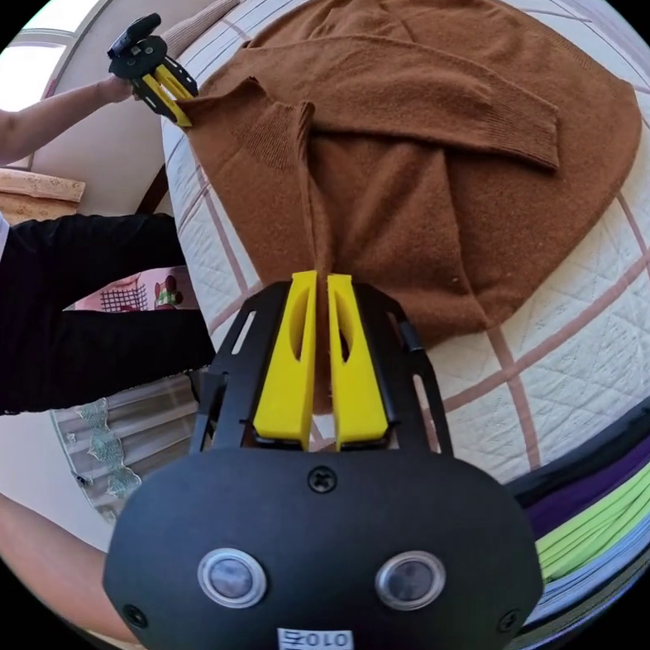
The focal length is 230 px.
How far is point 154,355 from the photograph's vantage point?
360 millimetres

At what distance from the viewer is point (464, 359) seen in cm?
15.4

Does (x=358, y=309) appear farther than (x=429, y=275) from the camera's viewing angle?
No

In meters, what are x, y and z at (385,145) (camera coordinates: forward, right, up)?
(0.141, 0.047, 0.138)

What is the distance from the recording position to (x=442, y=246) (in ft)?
0.434

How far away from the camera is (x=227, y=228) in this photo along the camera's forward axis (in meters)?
0.242

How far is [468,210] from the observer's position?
0.427 feet

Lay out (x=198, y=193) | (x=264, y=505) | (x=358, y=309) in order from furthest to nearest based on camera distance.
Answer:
(x=198, y=193), (x=358, y=309), (x=264, y=505)

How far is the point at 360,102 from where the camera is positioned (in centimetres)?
13.9

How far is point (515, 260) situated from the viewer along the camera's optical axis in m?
0.123

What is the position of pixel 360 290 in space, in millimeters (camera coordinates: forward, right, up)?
(106, 17, 16)

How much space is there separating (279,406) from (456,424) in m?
0.160

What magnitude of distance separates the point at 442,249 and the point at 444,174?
56 mm

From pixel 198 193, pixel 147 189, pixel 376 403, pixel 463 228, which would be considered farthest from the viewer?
pixel 147 189

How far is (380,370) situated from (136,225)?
1.922ft

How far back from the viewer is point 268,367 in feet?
0.256

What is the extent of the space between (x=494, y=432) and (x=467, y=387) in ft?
0.168

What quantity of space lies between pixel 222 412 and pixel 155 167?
1820 millimetres

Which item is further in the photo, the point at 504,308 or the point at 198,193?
the point at 198,193

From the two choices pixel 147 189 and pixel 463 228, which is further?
pixel 147 189

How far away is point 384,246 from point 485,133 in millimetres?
127

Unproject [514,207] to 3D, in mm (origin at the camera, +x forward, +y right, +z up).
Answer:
(116, 135, 80)

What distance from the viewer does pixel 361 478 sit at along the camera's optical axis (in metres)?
0.048
